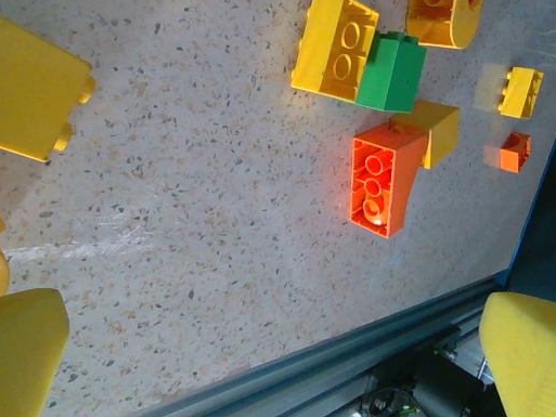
[INFO] the yellow brick at pixel column 339, row 27 sideways correction: 31 mm to the right
[INFO] fingertip-to-yellow block at pixel column 0, row 88 lateral offset: 71 mm to the left
[INFO] Image-frame vertical shift to point the fingers at the yellow block at pixel column 0, row 88: up
[INFO] forward fingertip travel left to the yellow brick at pixel column 339, row 27: 141 mm
[INFO] TCP approach distance the yellow block at pixel column 0, row 88: 35 mm
